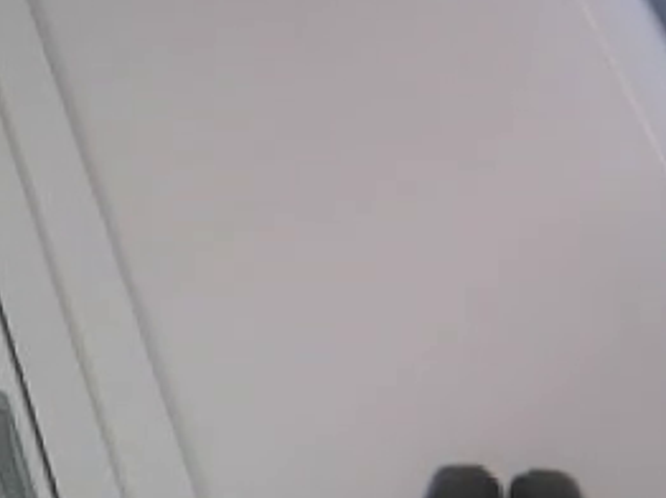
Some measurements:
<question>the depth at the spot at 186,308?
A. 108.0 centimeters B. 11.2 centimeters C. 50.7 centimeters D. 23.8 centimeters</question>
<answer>A</answer>
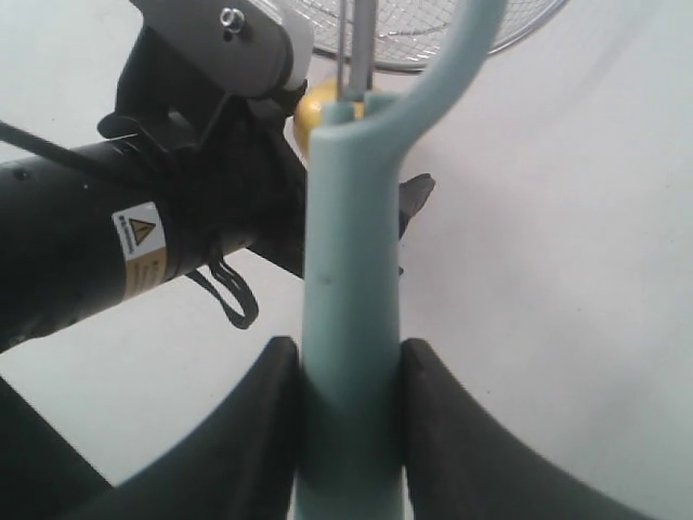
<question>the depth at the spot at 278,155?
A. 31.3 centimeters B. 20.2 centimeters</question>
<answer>B</answer>
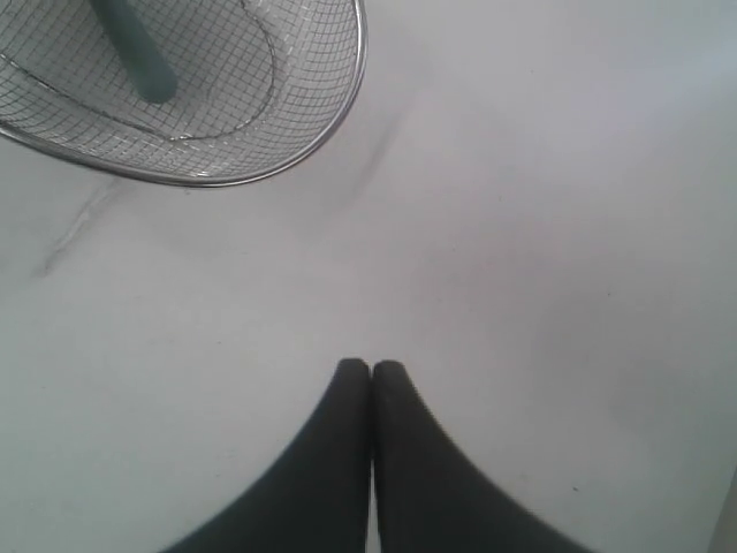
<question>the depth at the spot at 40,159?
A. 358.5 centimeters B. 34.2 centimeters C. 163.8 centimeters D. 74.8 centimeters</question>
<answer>B</answer>
